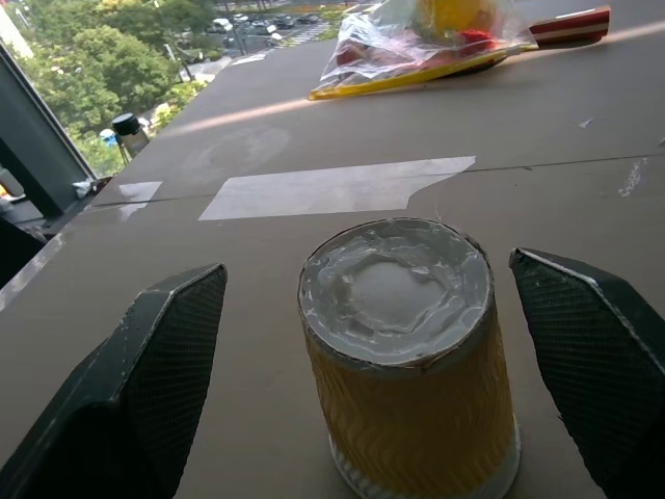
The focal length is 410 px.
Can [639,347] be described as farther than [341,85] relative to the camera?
No

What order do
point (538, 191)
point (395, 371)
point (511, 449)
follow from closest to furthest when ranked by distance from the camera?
1. point (395, 371)
2. point (511, 449)
3. point (538, 191)

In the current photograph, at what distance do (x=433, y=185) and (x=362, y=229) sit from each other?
0.616ft

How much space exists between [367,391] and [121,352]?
2.27 inches

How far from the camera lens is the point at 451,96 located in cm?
40.2

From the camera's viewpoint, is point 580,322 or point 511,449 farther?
point 511,449

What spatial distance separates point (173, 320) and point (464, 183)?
249 mm

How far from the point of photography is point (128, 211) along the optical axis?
1.238ft

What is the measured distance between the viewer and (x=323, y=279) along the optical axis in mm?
109

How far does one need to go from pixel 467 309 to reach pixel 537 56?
1.432 feet

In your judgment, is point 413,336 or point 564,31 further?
point 564,31

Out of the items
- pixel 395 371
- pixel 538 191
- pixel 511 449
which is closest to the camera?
pixel 395 371

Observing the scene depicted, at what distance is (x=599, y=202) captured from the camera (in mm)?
234

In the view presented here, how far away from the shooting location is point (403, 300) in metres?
0.100

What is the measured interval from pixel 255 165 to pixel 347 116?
0.369ft

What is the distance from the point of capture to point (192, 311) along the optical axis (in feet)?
0.262

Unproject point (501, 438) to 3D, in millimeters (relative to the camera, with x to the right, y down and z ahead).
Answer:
(49, 54, 117)

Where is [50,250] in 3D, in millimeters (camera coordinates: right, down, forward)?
(-248, -2, 355)

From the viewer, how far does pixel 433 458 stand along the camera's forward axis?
0.107 meters

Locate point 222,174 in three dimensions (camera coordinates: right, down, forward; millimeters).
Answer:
(-105, -75, 391)

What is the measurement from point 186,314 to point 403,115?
361mm

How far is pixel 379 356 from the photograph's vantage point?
0.304ft

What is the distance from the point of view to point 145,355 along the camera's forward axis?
2.47 inches
